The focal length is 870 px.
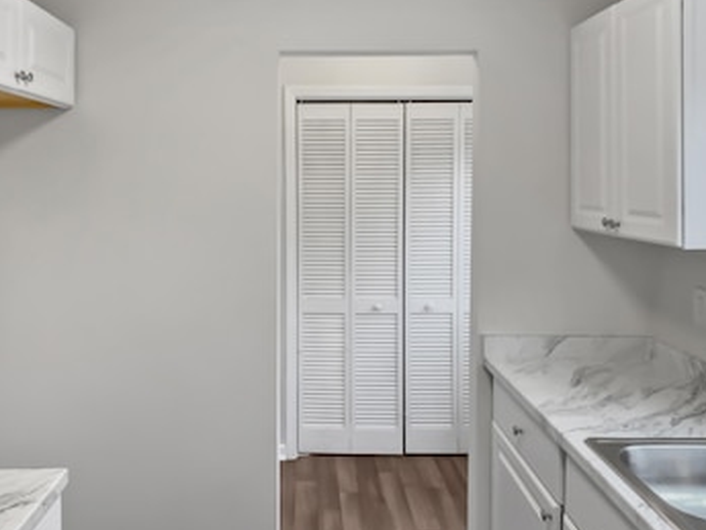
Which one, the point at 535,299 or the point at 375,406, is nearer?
the point at 535,299

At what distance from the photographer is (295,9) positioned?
10.6ft

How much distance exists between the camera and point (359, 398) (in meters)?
5.12

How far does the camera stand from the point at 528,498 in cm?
270

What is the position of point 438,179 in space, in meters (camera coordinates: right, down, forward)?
(0.48, -0.49, 5.01)

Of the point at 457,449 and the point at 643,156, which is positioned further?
the point at 457,449

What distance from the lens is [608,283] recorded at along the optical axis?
3.34 metres

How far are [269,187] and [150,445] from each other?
108cm

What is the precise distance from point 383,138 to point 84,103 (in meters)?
2.11

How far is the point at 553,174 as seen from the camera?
10.9 feet

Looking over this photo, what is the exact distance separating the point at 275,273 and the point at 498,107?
104 cm

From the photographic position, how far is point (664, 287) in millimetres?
3275

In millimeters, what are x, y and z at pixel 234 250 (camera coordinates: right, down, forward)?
(-449, -53, 3265)

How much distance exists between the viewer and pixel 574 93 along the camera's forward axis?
326cm

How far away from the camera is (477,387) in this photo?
10.9 feet

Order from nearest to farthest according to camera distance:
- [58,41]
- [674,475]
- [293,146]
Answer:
[674,475]
[58,41]
[293,146]

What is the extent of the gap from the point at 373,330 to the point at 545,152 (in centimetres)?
200

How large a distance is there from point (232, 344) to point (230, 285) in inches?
8.9

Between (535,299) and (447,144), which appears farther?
(447,144)

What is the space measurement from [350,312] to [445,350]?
592 mm

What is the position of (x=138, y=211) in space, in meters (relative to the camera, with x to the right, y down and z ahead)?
(-0.81, -0.20, 3.24)

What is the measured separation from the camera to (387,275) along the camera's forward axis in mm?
5037

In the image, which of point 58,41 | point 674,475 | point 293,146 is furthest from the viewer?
point 293,146
